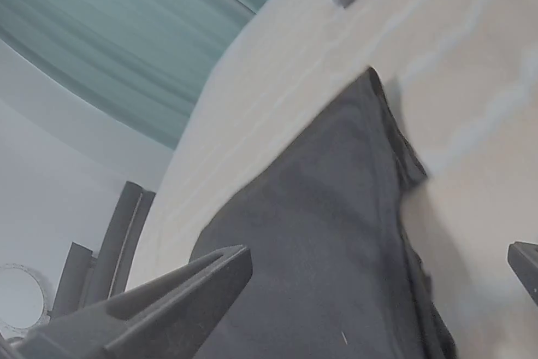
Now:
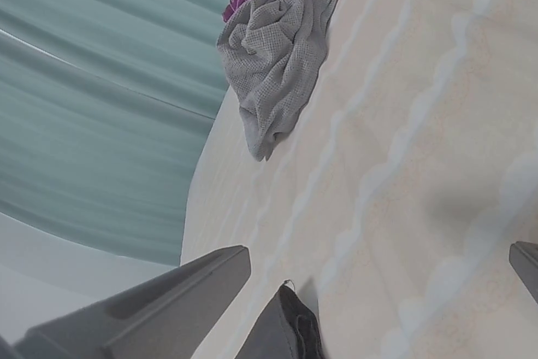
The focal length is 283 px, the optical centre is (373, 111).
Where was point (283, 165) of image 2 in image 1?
[372, 3]
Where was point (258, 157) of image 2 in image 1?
[337, 3]
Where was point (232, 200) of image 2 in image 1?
[284, 52]
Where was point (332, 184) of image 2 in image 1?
[441, 0]
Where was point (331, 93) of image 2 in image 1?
out of view
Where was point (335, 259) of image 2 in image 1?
[435, 49]
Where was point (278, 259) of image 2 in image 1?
[350, 71]
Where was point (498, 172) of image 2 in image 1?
out of view
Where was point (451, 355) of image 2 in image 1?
out of view
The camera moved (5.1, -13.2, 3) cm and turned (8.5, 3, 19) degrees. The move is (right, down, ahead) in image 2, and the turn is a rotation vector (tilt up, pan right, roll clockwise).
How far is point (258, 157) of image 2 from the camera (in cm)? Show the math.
Match in image 1: (337, 3)
Lens distortion: too large to triangulate
Depth ≈ 35.8 cm
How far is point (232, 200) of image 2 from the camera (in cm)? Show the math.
Match in image 1: (284, 52)
Lens distortion: too large to triangulate
Depth ≈ 46.6 cm
